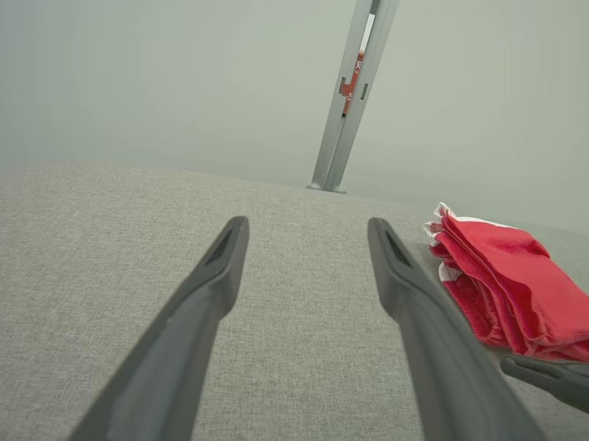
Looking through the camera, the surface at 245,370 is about 198mm away.
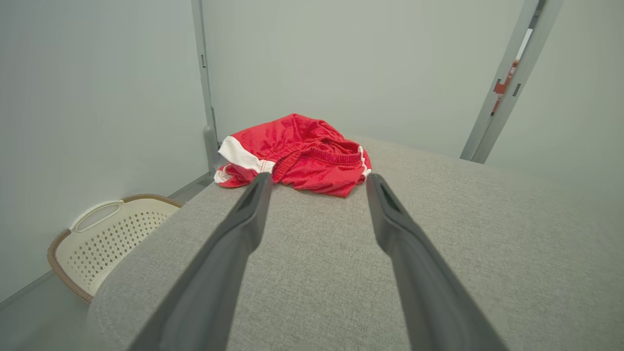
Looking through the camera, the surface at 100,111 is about 490mm away.
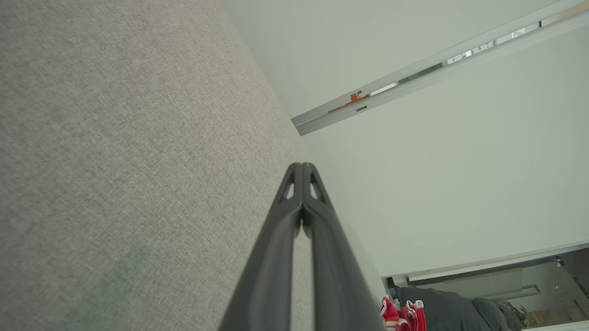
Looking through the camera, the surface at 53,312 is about 103mm away.
